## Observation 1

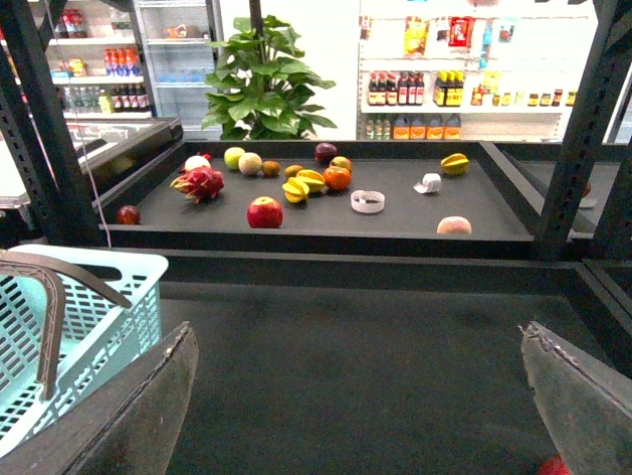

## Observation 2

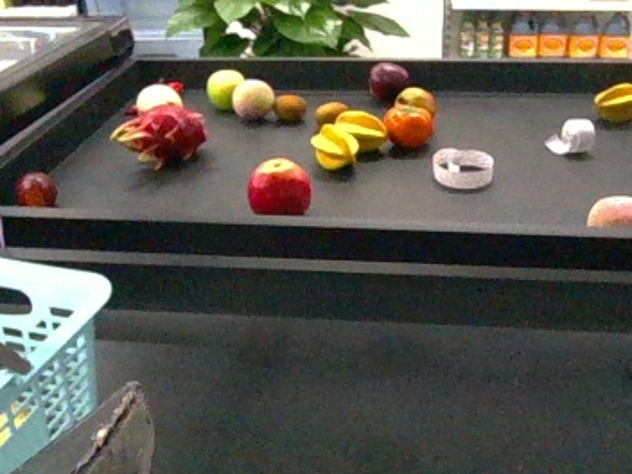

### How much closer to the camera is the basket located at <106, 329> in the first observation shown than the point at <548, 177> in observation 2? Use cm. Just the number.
67.3

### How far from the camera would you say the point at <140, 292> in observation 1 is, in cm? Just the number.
54.0

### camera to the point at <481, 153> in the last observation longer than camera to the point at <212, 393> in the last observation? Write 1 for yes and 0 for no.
1

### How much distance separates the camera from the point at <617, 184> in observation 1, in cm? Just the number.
76.6

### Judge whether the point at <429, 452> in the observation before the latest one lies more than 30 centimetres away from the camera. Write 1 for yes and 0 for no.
1

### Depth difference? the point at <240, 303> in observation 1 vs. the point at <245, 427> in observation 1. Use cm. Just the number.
23.6

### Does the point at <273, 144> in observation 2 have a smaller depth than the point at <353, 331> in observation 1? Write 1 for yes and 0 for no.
0

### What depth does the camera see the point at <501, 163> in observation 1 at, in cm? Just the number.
128.5

